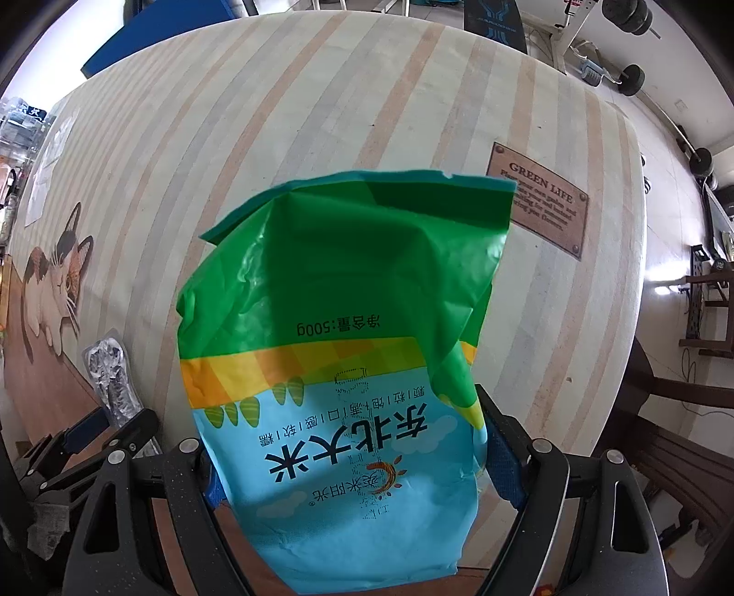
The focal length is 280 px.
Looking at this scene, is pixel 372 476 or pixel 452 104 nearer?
pixel 372 476

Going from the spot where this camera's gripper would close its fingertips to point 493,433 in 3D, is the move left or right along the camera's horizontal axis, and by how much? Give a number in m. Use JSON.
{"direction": "right", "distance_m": 0.042}

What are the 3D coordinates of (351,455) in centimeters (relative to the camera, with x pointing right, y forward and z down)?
(-0.4, 7.8, 4.4)

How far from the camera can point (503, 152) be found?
12.3cm

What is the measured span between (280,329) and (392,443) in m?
0.05

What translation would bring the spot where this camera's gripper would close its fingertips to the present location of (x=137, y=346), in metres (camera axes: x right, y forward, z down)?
(-0.144, 0.007, -0.014)

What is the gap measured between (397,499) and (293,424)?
4.4cm

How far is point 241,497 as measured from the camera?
0.216 ft

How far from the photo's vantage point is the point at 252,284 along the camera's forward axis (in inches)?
2.66

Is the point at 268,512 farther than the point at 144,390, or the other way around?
the point at 144,390

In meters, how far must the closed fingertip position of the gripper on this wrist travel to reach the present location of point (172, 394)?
0.11

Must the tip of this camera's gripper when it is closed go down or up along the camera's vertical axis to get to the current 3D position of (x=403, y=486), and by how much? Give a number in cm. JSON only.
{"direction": "down", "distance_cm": 2.2}

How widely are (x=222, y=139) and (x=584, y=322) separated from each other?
23.3 cm

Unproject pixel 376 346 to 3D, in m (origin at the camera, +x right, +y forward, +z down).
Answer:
(0.003, 0.077, 0.010)

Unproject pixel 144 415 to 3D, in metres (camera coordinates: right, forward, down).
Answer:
(-0.128, 0.120, 0.060)

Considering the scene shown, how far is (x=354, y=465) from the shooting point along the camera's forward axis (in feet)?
0.26

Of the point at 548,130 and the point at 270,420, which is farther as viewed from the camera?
the point at 548,130

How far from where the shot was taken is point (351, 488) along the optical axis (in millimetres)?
77

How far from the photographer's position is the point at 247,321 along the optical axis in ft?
0.23

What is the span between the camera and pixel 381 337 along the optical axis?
0.08 meters

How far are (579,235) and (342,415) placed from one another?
153 millimetres

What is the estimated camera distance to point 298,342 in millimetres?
74

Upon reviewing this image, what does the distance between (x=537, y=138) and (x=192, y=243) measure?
20.8cm

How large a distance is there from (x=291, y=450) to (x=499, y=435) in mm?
65

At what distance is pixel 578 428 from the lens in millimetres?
119
